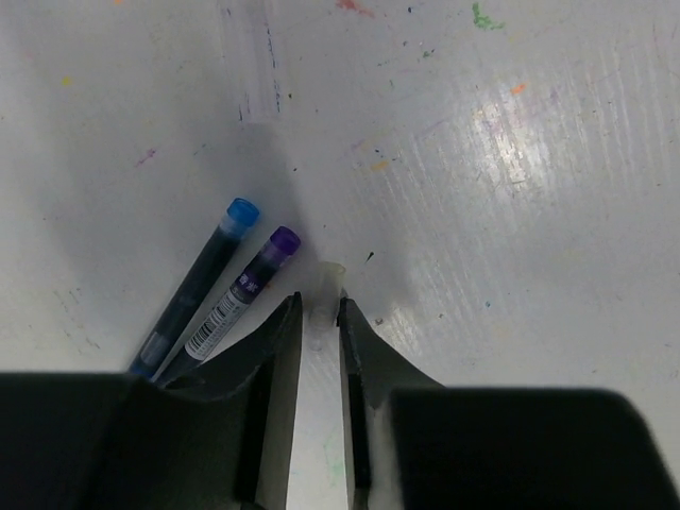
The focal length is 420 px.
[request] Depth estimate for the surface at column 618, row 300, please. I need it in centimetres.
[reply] 15.1
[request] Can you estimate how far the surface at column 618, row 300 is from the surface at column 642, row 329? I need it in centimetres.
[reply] 1.7
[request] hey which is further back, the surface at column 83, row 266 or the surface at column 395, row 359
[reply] surface at column 83, row 266
